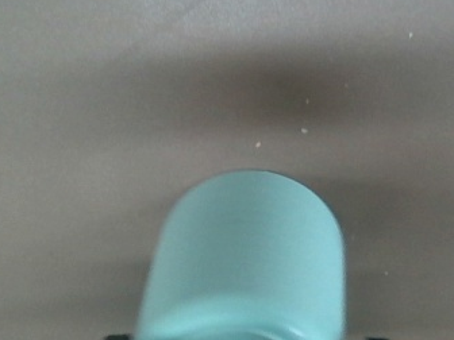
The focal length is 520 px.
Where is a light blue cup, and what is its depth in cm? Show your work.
Location: (239, 333)
Edge pixels: (141, 311), (344, 333)
Size in pixels = √((344 - 141)² + (333 - 311)²) = 204 px
Real size ≈ 5.4 cm
Distance from the camera = focal length × real size / size in pixels = 520 × 5.4 / 204 = 13.8 cm
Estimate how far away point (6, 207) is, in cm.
20.6
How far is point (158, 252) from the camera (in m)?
0.167
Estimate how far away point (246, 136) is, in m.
0.197
